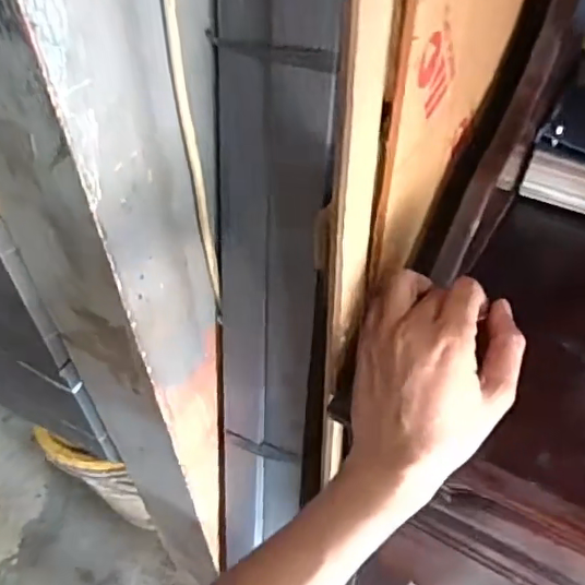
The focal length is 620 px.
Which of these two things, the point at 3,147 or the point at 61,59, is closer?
the point at 61,59

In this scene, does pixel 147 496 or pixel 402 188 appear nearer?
pixel 402 188

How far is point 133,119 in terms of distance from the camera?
1.365ft

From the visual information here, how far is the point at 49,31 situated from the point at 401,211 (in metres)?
0.24

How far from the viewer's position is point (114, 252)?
44.9 centimetres

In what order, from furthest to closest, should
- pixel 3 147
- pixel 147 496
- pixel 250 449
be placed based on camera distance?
pixel 147 496 → pixel 250 449 → pixel 3 147

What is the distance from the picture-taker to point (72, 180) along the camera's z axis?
1.308 feet

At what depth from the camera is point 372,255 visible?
16.60 inches

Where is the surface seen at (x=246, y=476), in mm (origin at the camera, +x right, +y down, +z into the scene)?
(-55, 219, 722)

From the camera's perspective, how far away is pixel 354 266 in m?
0.39

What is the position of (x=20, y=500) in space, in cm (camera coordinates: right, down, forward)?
(-55.6, 42.5, 122.4)

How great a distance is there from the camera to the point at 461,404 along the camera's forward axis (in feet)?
1.26

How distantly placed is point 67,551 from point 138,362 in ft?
2.70

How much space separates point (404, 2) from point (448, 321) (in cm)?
18.1

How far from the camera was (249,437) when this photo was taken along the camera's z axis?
2.222ft

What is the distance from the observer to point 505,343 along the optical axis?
1.346ft

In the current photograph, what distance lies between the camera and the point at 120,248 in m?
0.45

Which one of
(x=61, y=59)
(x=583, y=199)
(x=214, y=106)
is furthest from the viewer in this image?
(x=583, y=199)

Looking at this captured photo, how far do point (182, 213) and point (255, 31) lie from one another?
154 millimetres

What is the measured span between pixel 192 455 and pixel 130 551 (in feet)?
2.04

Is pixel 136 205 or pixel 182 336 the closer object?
pixel 136 205

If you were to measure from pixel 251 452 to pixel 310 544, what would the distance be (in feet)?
1.08

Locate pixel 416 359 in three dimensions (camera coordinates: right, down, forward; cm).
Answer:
(7.7, 4.2, 38.5)
